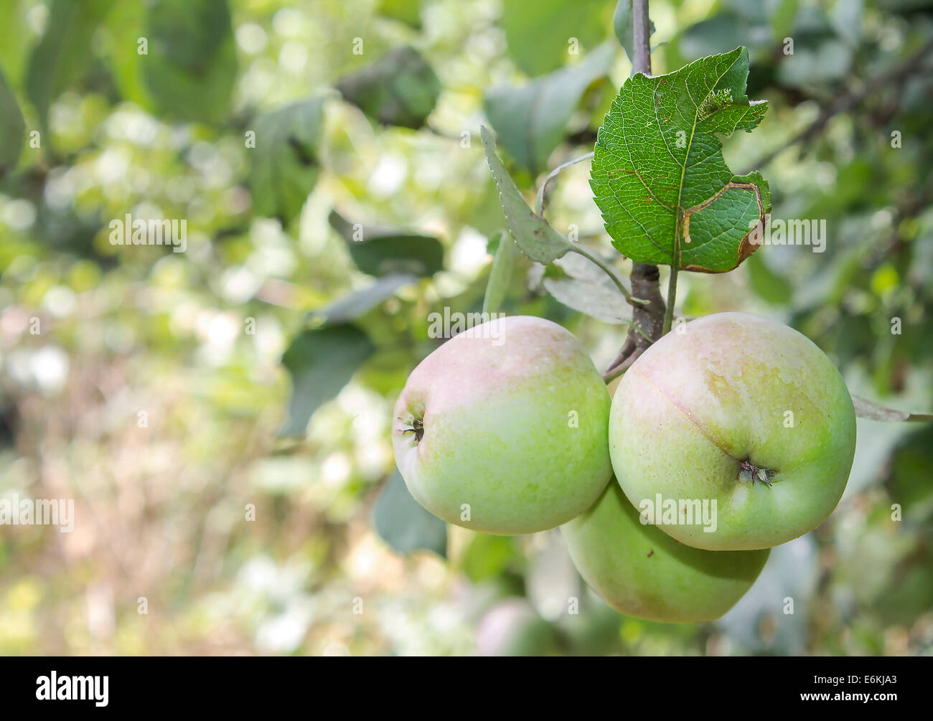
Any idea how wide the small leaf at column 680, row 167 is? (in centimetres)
5.0
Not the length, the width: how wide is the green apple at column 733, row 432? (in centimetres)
7.1
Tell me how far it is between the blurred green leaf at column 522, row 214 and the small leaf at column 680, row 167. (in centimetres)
5.1
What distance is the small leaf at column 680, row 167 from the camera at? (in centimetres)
33.4
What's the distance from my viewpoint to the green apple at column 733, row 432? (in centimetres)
31.7
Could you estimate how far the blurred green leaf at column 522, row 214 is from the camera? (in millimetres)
326
